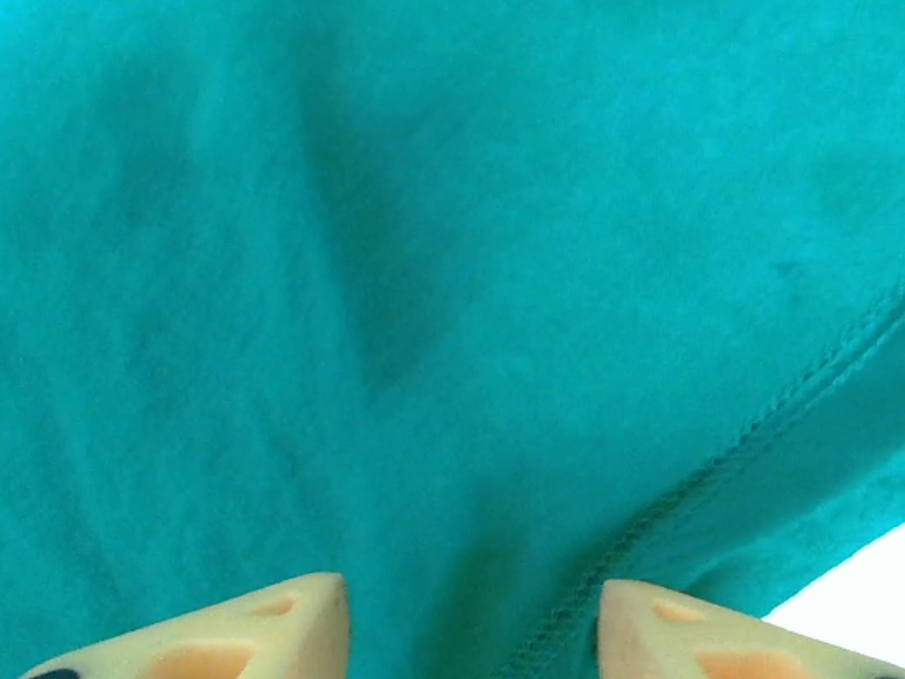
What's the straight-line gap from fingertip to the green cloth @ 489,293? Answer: I estimate 1.8 in.
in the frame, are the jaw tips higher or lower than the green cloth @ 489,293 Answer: The jaw tips are lower in the frame.
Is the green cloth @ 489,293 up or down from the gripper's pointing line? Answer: Shift up.
